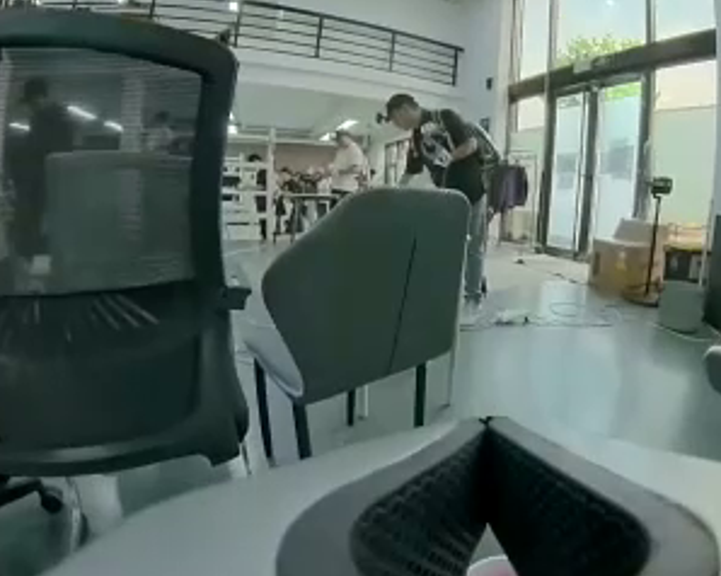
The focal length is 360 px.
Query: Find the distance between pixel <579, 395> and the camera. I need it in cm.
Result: 132.3
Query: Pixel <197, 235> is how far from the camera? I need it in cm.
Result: 51.9
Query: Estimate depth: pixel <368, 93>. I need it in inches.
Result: 184.4
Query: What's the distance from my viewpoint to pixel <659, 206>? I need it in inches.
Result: 91.8
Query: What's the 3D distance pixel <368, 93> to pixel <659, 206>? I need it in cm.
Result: 395.5
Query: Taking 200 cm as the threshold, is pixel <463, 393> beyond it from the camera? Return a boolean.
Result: false
